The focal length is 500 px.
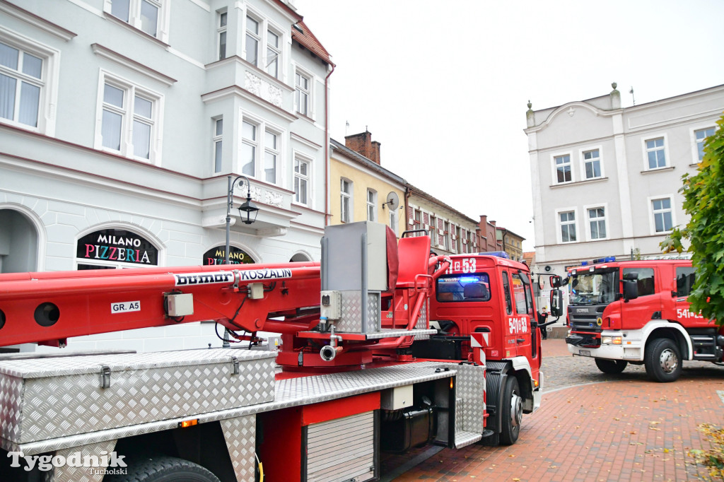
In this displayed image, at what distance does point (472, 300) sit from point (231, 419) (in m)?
4.64

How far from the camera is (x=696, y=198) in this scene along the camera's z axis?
653cm

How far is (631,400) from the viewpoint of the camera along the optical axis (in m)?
10.6

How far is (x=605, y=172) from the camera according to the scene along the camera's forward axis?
27328mm

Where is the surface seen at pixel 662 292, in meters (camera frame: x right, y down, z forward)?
(7.72, 1.32, 12.95)

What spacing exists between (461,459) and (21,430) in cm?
549

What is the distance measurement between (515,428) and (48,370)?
6381 mm

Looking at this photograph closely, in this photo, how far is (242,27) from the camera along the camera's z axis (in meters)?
14.6

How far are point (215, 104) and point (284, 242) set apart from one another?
192 inches

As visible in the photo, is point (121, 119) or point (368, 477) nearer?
point (368, 477)

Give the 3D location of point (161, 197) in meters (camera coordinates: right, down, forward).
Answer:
(-5.12, -1.11, 12.86)

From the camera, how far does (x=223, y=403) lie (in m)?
3.38

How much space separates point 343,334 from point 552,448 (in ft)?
13.5

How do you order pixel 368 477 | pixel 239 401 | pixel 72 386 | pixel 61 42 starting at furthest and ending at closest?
pixel 61 42 → pixel 368 477 → pixel 239 401 → pixel 72 386

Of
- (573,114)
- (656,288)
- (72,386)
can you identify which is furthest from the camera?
(573,114)

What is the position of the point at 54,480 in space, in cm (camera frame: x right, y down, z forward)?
(-155, 120, 253)

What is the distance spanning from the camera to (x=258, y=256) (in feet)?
51.2

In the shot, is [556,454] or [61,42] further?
[61,42]

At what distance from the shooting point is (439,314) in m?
7.48

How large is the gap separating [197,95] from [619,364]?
14.2m

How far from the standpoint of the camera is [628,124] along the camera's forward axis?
2681 centimetres

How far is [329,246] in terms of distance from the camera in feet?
16.8

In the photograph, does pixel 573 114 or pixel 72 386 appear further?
pixel 573 114
